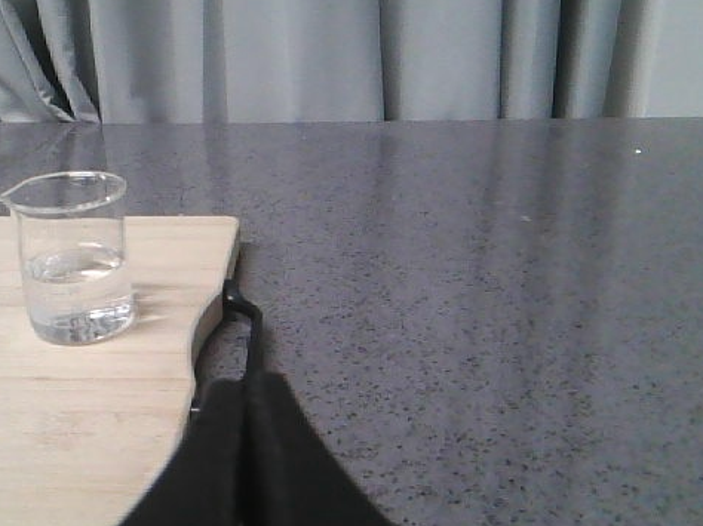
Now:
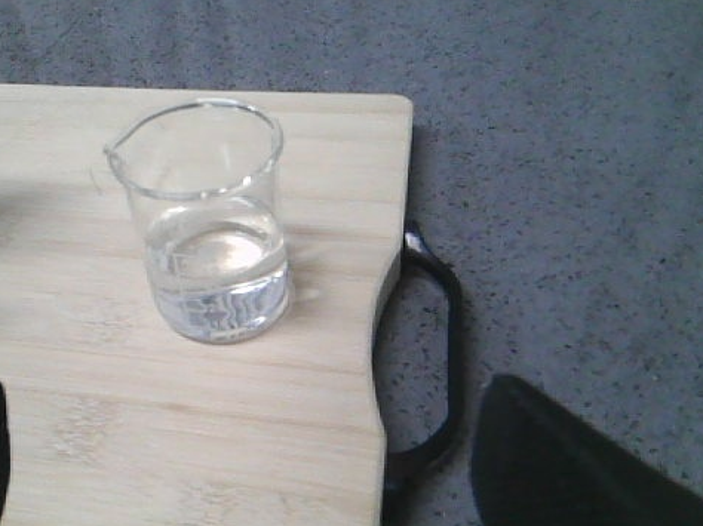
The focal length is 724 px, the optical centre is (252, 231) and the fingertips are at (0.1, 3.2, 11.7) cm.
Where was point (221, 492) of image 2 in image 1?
[71, 416]
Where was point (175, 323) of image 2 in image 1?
[44, 331]
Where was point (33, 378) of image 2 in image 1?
out of view
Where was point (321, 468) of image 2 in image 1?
[146, 399]
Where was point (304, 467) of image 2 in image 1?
[134, 399]
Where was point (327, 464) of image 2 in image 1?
[151, 397]
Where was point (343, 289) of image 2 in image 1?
[174, 313]
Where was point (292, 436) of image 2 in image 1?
[127, 385]
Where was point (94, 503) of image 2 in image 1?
out of view
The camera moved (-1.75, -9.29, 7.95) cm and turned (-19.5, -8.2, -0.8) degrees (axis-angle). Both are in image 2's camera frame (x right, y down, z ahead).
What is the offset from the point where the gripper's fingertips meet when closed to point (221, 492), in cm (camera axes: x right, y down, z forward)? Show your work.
In image 1: (71, 416)
Lens distortion: small
With the camera's turn undone = (71, 416) rotated by (19.5, 8.2, 0.8) degrees = (181, 162)
Disparity in y = 162 - 492 = -330 px
Pixels from centre = 162 - 231 = -69 px
Depth = (focal length * move down - pixels from centre * move ahead) / disparity = (724 * (-9.29) - (-69) * 7.95) / (-330) = (-6725.96 - (-548.55)) / (-330) = -6177.41 / (-330) = 18.7 cm
Right of the camera = (x - centre x) * depth / focal length = (221 - 252) * 18.7 / 724 = -0.8 cm
Down from the camera = (y - centre y) * depth / focal length = (492 - 231) * 18.7 / 724 = 6.7 cm
Offset = (right, down, depth) - fingertips = (-0.8, 6.7, 18.7) - (0.1, 3.2, 11.7) = (-0.9, 3.5, 7.0) cm
If I closed now, would that point be between the fingertips? no
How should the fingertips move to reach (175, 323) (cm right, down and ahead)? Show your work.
In image 1: (44, 331)
Lens distortion: small
With the camera's turn undone = (44, 331) rotated by (19.5, 8.2, 0.8) degrees = (152, 80)
Disparity in y = 80 - 323 = -243 px
Pixels from centre = 80 - 231 = -151 px
Depth = (focal length * move down - pixels from centre * move ahead) / disparity = (724 * (-9.29) - (-151) * 7.95) / (-243) = (-6725.96 - (-1200.45)) / (-243) = -5525.51 / (-243) = 22.7 cm
Right of the camera = (x - centre x) * depth / focal length = (175 - 252) * 22.7 / 724 = -2.4 cm
Down from the camera = (y - centre y) * depth / focal length = (323 - 231) * 22.7 / 724 = 2.9 cm
Offset = (right, down, depth) - fingertips = (-2.4, 2.9, 22.7) - (0.1, 3.2, 11.7) = (-2.5, -0.3, 11.0) cm
If I closed now, would that point be between the fingertips? no
